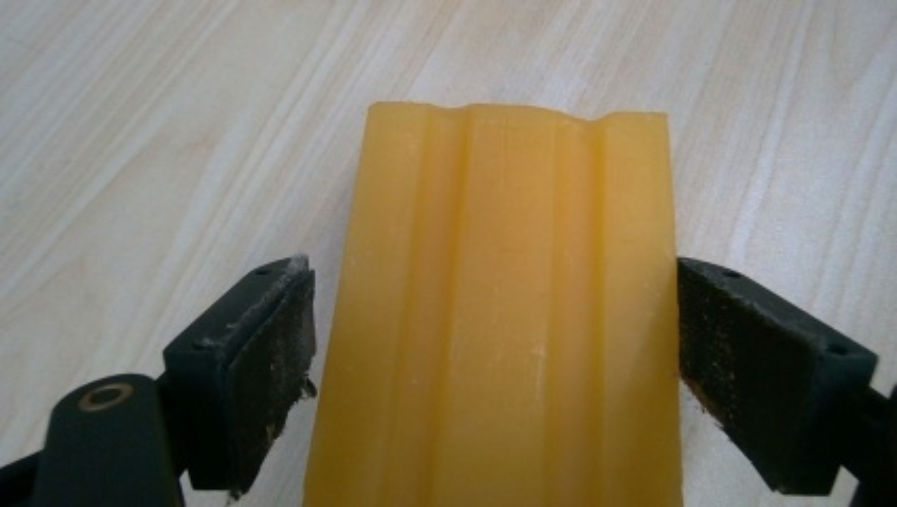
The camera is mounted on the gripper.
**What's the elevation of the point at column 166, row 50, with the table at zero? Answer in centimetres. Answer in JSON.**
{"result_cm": 0.0}

